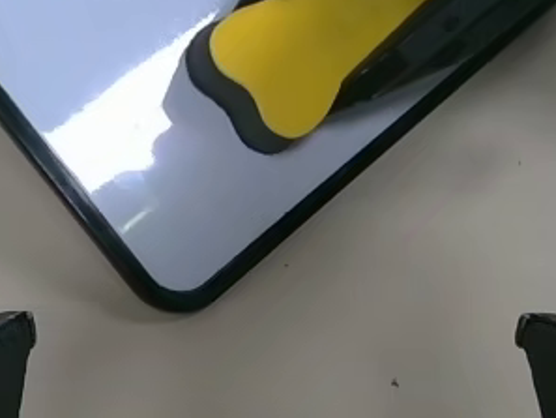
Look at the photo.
Give me the depth of the eraser at [324, 27]. A rough figure will do.
Around 7 inches.
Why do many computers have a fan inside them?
The fan moves air over the hot parts to keep them from overheating.
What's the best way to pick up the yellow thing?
Grip it gently by its sides.
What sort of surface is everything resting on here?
It's a plain, light beige surface with a few small dark specks.
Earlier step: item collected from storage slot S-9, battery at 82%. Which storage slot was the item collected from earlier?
The item was collected from storage slot S-9.
Work out how far pixel [281, 313] is from the eraser at [324, 27]. A rough figure will do.
The distance is about 3 inches.
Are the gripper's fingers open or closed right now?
The gripper is open, with its fingers far apart at the left and right edges.
